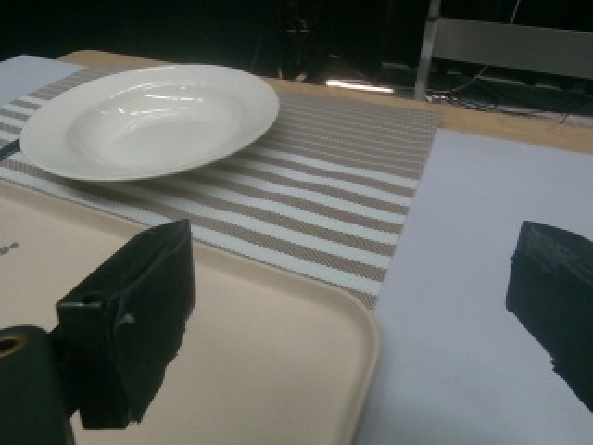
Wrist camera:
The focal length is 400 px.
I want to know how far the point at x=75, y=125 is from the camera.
Roughly 36.2 centimeters.
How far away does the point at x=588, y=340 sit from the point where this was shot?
Roughly 6.8 centimeters.
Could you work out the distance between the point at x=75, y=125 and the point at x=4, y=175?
Roughly 7.0 centimeters.
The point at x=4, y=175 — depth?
Roughly 34.7 centimeters.
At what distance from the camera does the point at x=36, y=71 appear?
Roughly 52.7 centimeters.
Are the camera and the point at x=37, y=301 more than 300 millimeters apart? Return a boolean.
False
